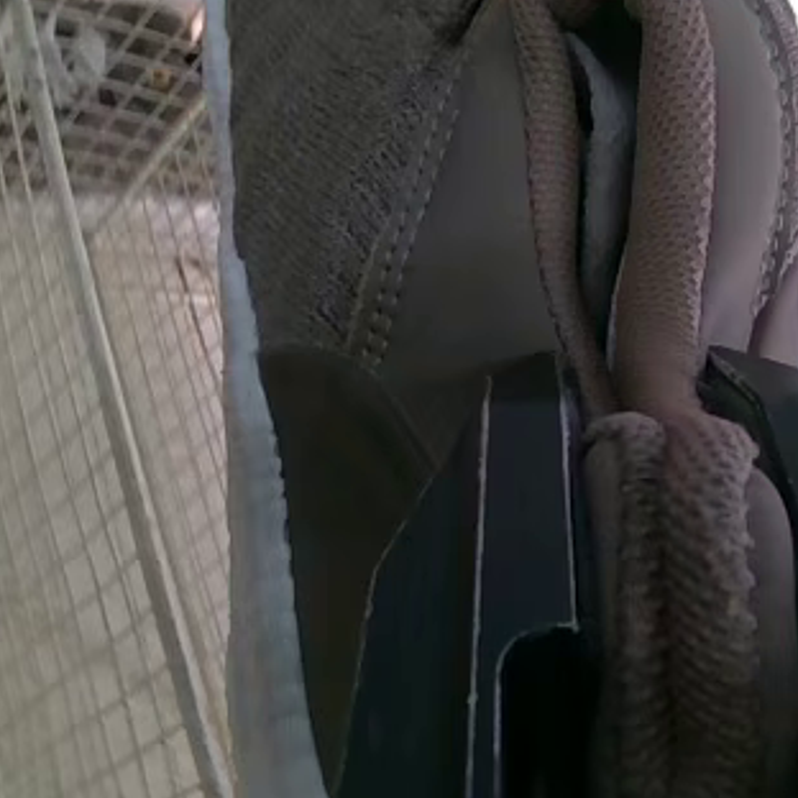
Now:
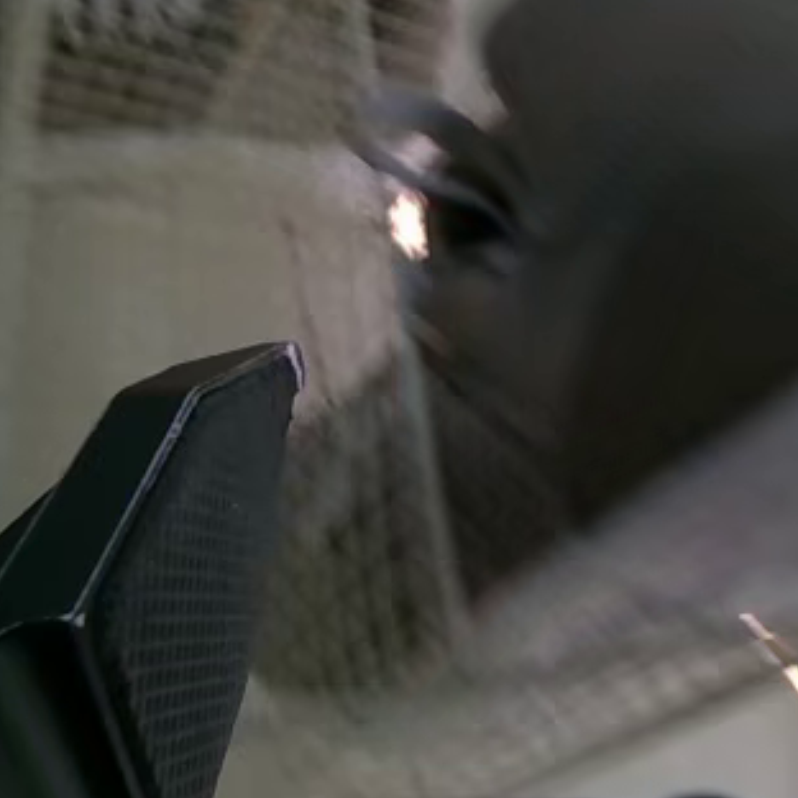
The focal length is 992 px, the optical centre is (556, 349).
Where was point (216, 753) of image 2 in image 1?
on the gripper
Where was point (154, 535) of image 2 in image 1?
on the gripper
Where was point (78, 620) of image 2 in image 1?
on the gripper
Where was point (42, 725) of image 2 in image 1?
on the gripper
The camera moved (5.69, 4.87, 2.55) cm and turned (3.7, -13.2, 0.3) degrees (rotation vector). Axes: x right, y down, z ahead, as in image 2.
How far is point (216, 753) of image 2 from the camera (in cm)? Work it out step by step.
In image 1: it moves with the camera, so can't triangulate
Depth by eye ~ 7.9 cm
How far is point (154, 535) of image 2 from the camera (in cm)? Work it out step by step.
In image 1: it moves with the camera, so can't triangulate
Depth by eye ~ 6.9 cm
